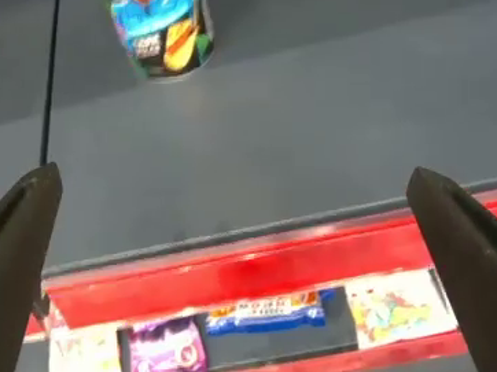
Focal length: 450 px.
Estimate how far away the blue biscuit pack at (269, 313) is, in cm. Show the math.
Actual size ≈ 15.8 cm
Endpoints: (206, 320), (321, 308)
Size in the image = sqrt((321 - 206)^2 + (320 - 308)^2) = 116 px
Distance = focal length * actual size / size in the image = 450 * 15.8 / 116 = 61.3 cm
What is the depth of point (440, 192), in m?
0.111
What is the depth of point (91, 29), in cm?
38.5
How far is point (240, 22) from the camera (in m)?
0.349
